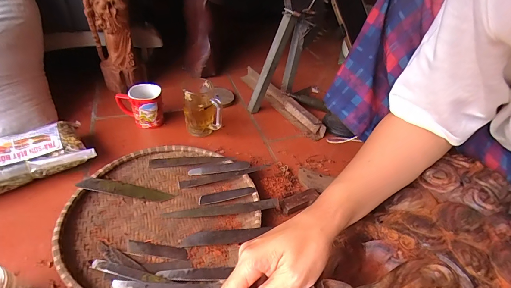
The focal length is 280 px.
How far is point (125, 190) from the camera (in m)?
0.533
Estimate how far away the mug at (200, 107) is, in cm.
67.9
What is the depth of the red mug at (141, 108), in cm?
69.4
